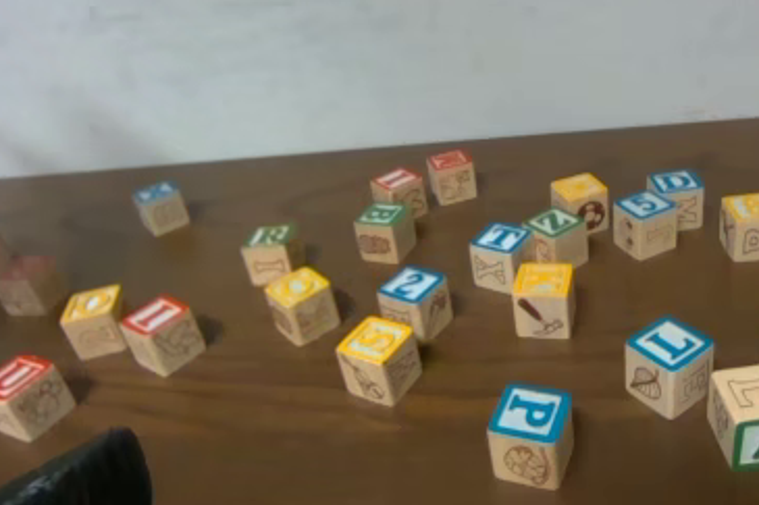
Operator: Along the approach vector, what's the offset from the TCP to the yellow-faced cube at [379, 350]? Use metres. Format: JSON
Robot: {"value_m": 0.212}
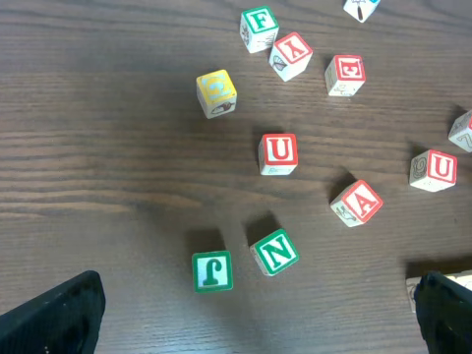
Operator: Along the approach vector, what's the offset from the TCP to the green block at [211, 264]? Use metres. Format: JSON
Robot: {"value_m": 0.126}
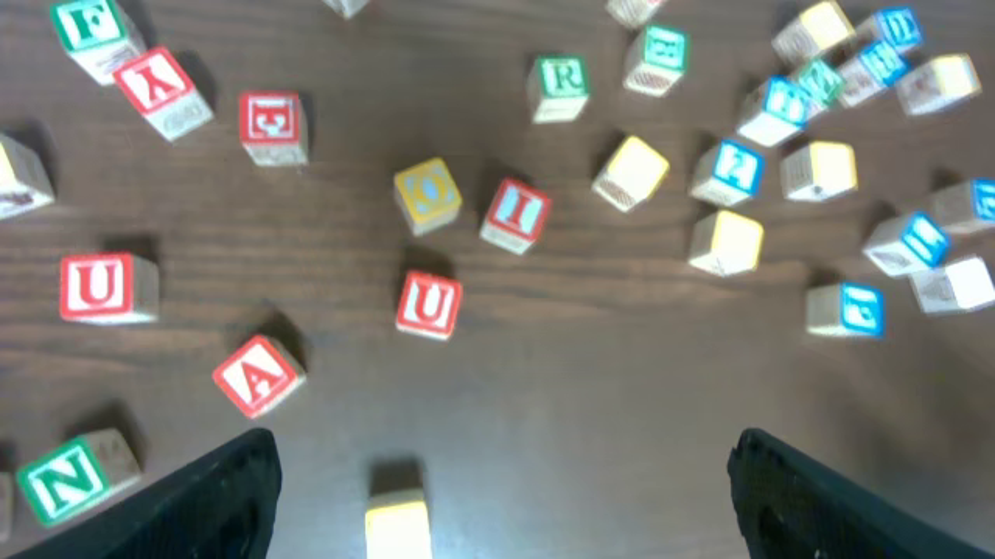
Operator: Along the approach vector, what's the offset from the TCP to the yellow block at [638, 165]? Use metres. Format: JSON
Robot: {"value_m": 0.238}
